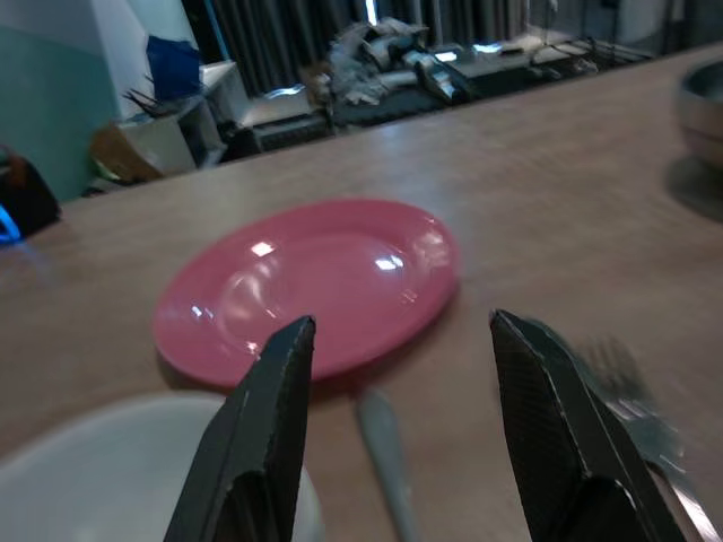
Report the depth value at point 619,232.

approximately 30.8 cm

What's the depth of point 685,383 in this frame?

approximately 20.2 cm

How far apart, point to point, are point 520,382 and point 685,383?

approximately 15.9 cm

What depth does the camera see point 520,382 at?

approximately 8.9 cm

Is point 586,311 nearer the camera than point 86,316, or is it the reverse?

point 586,311

Please report the distance between the lens and point 176,378.

approximately 27.5 cm

